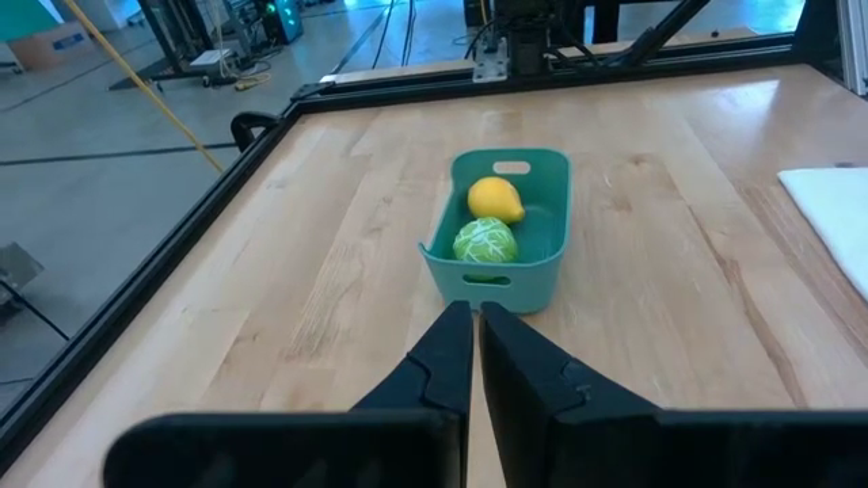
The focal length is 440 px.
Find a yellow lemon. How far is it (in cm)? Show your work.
Position in the image: (492, 197)
Opposite edges: (468, 199), (520, 199)
Apparent size = 520 − 468 = 52 px
Actual size ≈ 4.4 cm
Distance = focal length × actual size / apparent size = 440 × 4.4 / 52 = 37.2 cm
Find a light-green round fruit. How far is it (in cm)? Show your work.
Position in the image: (483, 244)
Opposite edges: (456, 239), (514, 239)
Apparent size = 514 − 456 = 58 px
Actual size ≈ 4.4 cm
Distance = focal length × actual size / apparent size = 440 × 4.4 / 58 = 33.4 cm
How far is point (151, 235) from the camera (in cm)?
205.9
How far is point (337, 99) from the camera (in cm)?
68.7
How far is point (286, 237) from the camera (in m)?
0.445
